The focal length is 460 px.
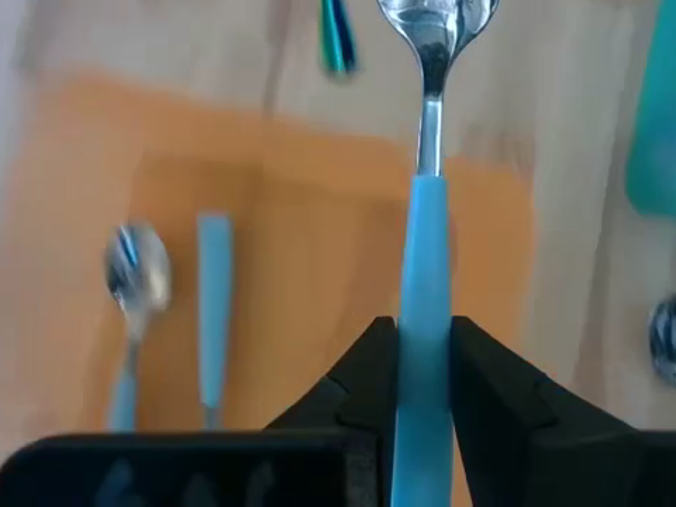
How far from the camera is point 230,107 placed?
233 millimetres

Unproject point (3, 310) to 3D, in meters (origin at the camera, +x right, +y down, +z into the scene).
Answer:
(-0.155, 0.027, 0.226)

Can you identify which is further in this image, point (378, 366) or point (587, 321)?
point (587, 321)

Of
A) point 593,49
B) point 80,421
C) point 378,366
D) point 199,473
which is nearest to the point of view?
point 199,473

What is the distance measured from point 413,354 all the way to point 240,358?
15.3cm

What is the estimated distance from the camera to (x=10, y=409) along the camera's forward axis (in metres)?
0.224

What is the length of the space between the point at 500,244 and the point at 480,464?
177 mm

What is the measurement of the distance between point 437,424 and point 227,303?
151mm

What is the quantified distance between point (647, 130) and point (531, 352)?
14.1 centimetres

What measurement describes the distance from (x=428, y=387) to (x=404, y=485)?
0.019 m

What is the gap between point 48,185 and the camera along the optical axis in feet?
0.750

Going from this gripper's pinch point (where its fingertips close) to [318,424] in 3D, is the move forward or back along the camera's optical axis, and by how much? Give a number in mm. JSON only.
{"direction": "back", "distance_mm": 48}

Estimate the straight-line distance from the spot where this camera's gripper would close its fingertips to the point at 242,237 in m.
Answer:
0.143

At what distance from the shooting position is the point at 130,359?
0.734 feet

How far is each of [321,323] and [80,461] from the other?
195 millimetres

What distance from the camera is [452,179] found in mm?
237

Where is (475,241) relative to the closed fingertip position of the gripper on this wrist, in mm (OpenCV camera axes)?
(53, -26, 128)

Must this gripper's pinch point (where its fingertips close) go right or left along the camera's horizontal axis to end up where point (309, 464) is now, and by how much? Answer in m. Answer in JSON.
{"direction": "left", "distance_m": 0.023}

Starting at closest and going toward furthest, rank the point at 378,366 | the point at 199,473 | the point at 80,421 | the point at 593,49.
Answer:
the point at 199,473 → the point at 378,366 → the point at 80,421 → the point at 593,49

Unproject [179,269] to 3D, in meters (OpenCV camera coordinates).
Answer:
(-0.076, 0.008, 0.228)

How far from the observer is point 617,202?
240mm

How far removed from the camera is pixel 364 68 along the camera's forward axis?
0.237m

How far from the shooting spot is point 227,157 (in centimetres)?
23.2

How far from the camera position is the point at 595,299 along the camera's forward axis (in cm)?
23.7

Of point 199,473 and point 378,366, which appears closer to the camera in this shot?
point 199,473

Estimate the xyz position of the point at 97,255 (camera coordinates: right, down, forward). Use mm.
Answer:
(-114, 1, 228)
